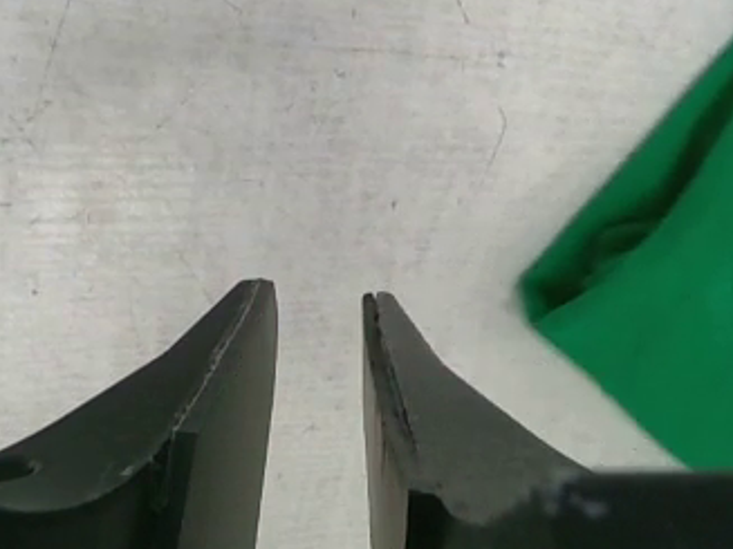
Q1. How much distance separates the camera from the spot at pixel 595,66?
A1. 26.8 centimeters

Q2. Tell me if the spot at pixel 557,164 is farther away than the spot at pixel 483,487. Return a boolean.
A2. True

Q3. farther from camera: the spot at pixel 613,180 than the spot at pixel 79,220? Return a boolean.
A3. True

Q4. In three-dimensional space, how far apart are the spot at pixel 79,220 and the spot at pixel 252,110?
A4. 5.6 centimeters

Q5. For the log: distance between the spot at pixel 133,175 and the spot at pixel 613,180?
A5. 15.2 centimeters

Q6. For this image, determine the depth of the spot at pixel 133,175.
A6. 23.6 centimeters

Q7. Now find how far the spot at pixel 557,164 is from the spot at pixel 595,66.
A7. 3.3 centimeters

